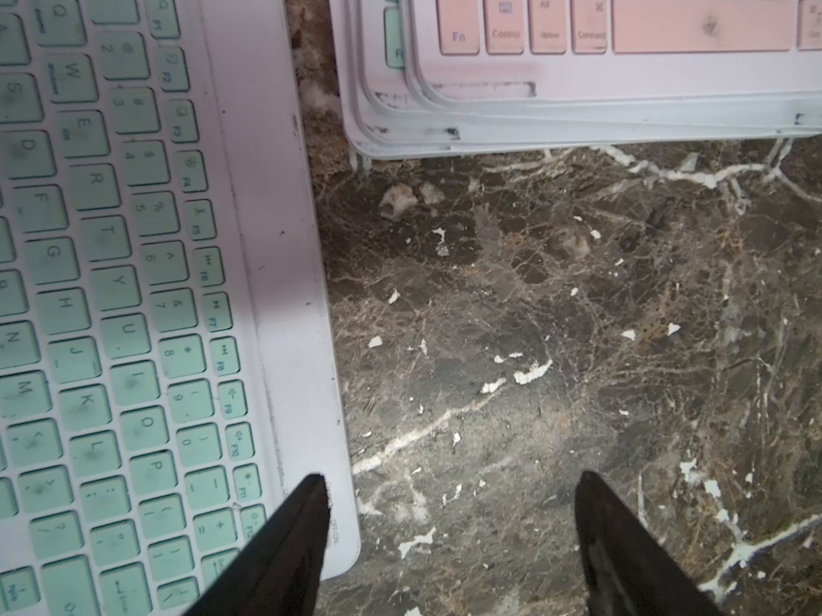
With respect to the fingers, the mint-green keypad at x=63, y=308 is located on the left.
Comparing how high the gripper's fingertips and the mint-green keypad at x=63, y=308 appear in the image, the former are lower.
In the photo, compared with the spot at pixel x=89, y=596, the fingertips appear higher.
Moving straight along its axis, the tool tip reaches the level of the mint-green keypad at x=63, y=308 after 56 mm.
